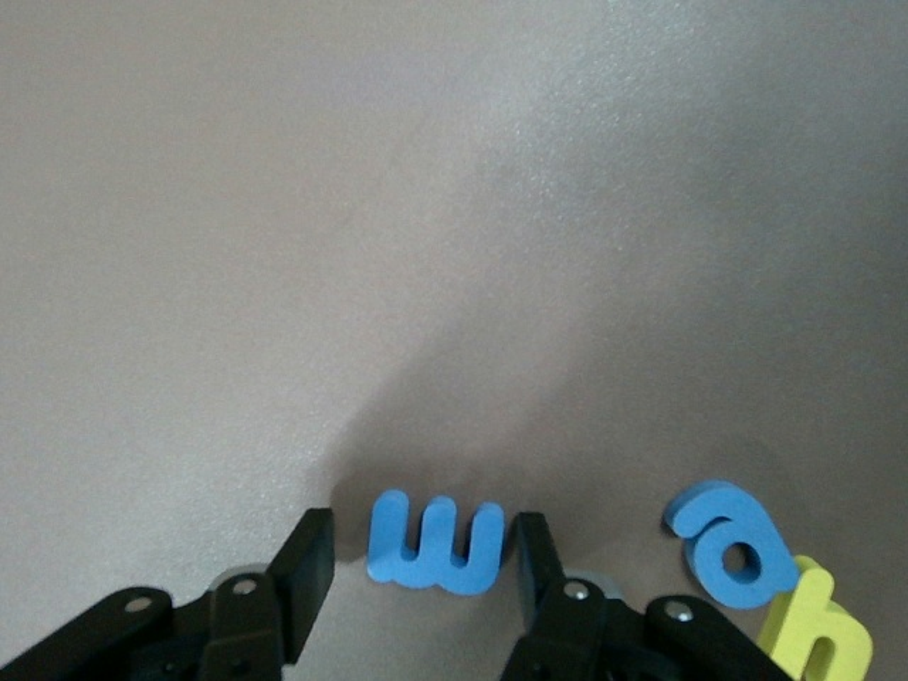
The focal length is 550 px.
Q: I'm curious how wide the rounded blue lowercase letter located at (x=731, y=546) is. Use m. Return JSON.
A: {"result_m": 0.024}
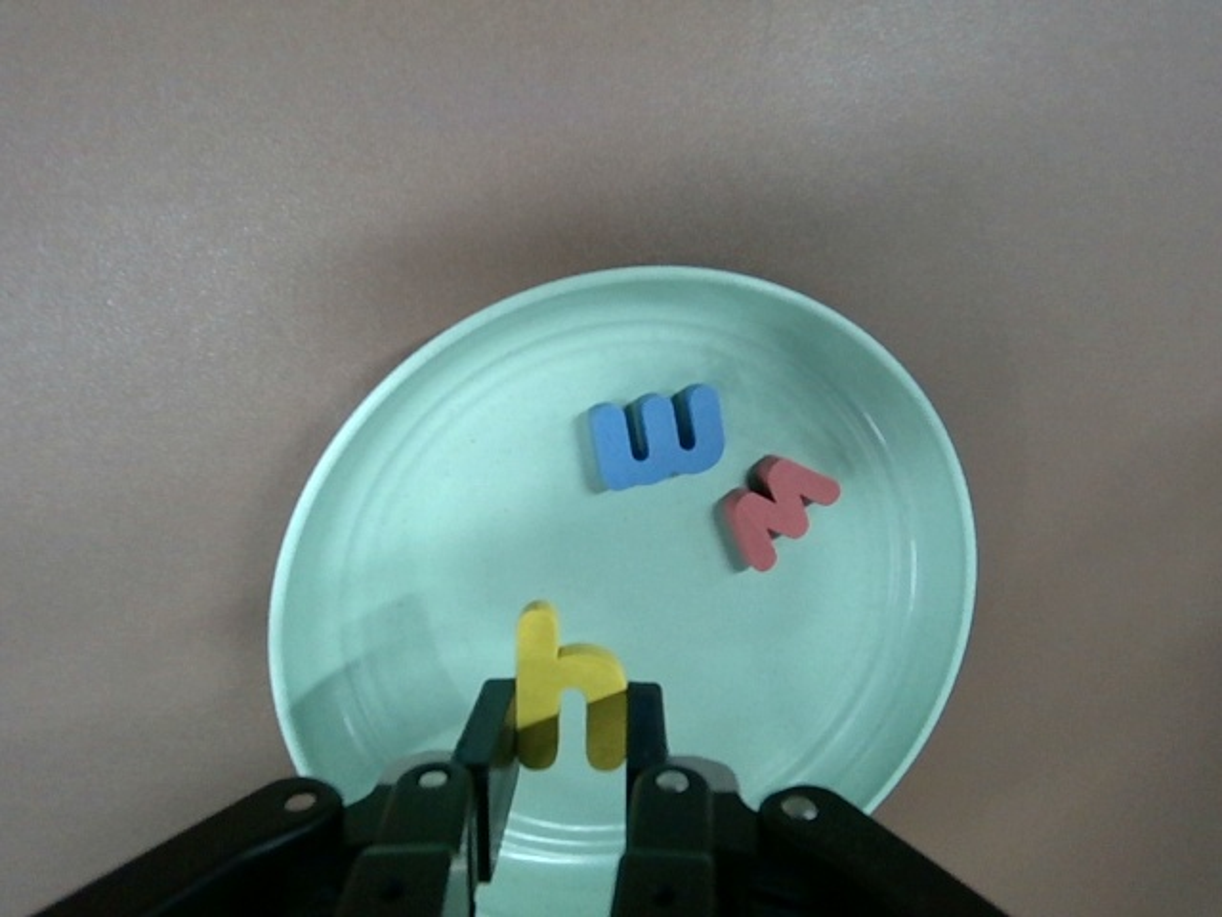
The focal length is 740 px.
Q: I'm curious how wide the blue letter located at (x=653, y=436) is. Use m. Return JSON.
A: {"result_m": 0.024}
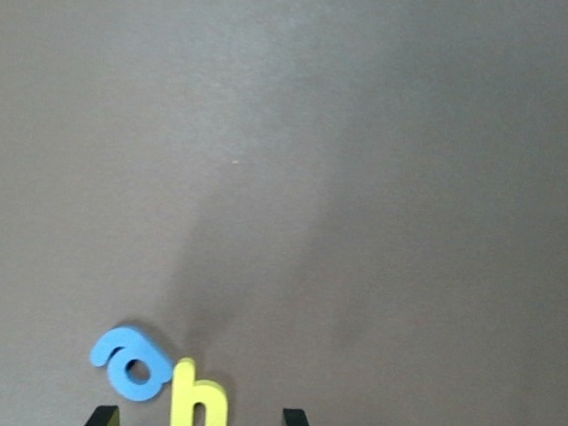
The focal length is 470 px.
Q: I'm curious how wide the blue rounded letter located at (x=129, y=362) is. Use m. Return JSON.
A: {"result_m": 0.033}
